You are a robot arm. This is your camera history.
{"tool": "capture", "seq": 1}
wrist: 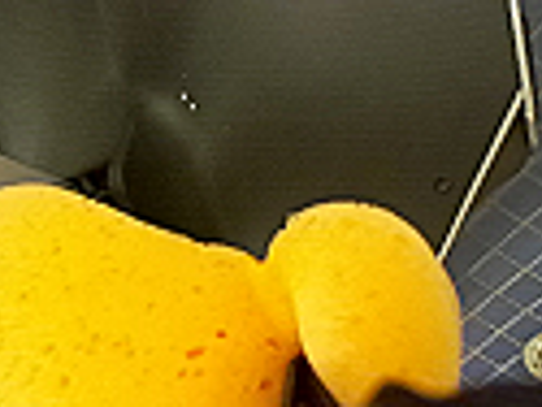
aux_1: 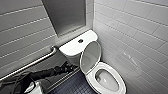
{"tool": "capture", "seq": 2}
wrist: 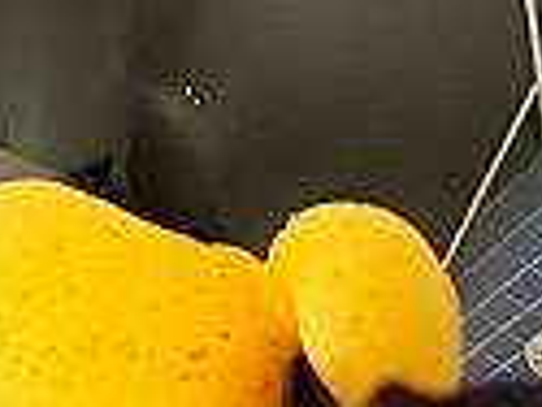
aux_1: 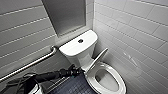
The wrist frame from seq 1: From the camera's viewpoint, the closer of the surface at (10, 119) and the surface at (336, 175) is the surface at (336, 175).
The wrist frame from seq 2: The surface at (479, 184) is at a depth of 0.204m.
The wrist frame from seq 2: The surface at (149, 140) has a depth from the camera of 0.239m.
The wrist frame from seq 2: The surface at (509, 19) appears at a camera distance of 0.178m.
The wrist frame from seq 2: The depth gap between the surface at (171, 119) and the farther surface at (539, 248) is 0.288m.
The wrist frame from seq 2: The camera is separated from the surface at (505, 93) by 0.188m.
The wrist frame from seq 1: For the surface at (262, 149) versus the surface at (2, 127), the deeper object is the surface at (2, 127).
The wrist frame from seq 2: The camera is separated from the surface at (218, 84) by 0.232m.
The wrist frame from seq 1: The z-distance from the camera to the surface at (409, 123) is 0.207m.
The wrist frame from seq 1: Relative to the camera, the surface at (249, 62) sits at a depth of 0.226m.
